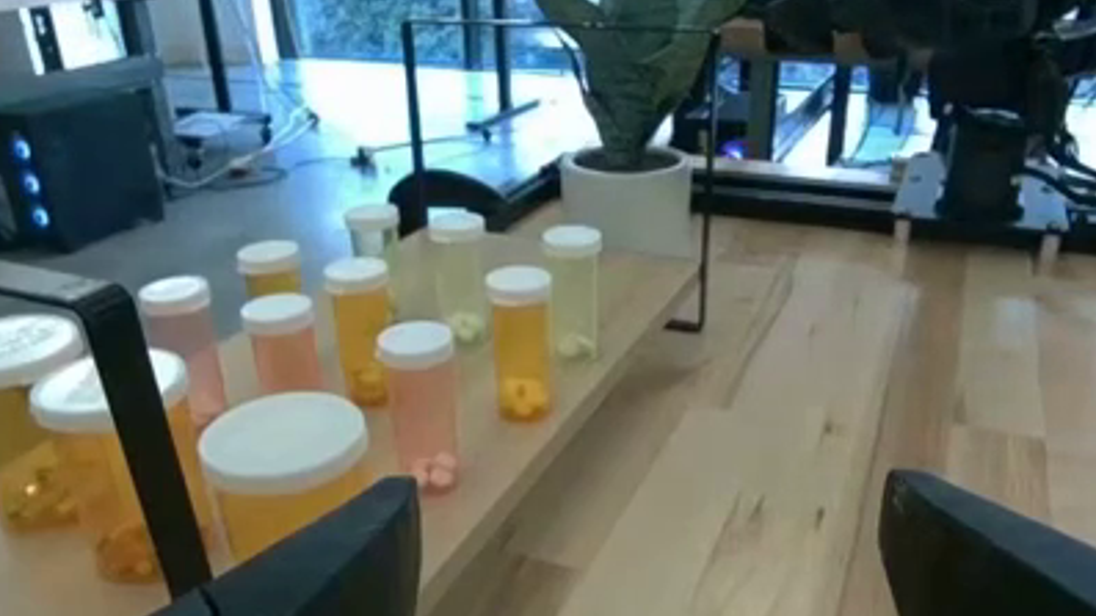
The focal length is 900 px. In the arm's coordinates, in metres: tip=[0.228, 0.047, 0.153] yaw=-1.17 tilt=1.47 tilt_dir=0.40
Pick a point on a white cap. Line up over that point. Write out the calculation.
White cap: at (288, 443)
Going straight down, the gripper lands: below the picture
Offset right in the picture ≈ -0.089 m
Offset up in the picture ≈ 0.123 m
Picture right, in the arm's axes = (cos(yaw), sin(yaw)) = (cos(-1.17), sin(-1.17)) = (0.390, -0.921)
Picture up, in the arm's axes = (-sin(yaw), cos(yaw)) = (0.921, 0.390)
Move = offset right · picture right + offset up · picture up = -0.089 · (0.390, -0.921) + 0.123 · (0.921, 0.390) = (0.079, 0.130) m
Goal = tip + move = (0.228, 0.047) + (0.079, 0.130) = (0.307, 0.177) m
Length of the move = √(0.079² + 0.130²) = 0.152 m
Lined up already (within 0.02 m)? 0.152 ≥ 0.02, so no
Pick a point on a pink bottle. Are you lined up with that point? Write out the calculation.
Pink bottle: at (415, 349)
Going straight down, the gripper lands: below the picture
Offset right in the picture ≈ -0.065 m
Offset up in the picture ≈ 0.186 m
Picture right, in the arm's axes = (cos(yaw), sin(yaw)) = (cos(-1.17), sin(-1.17)) = (0.390, -0.921)
Picture up, in the arm's axes = (-sin(yaw), cos(yaw)) = (0.921, 0.390)
Move = offset right · picture right + offset up · picture up = -0.065 · (0.390, -0.921) + 0.186 · (0.921, 0.390) = (0.146, 0.132) m
Goal = tip + move = (0.228, 0.047) + (0.146, 0.132) = (0.374, 0.179) m
Length of the move = √(0.146² + 0.132²) = 0.197 m
Lined up (within 0.02 m)? 0.197 ≥ 0.02, so no
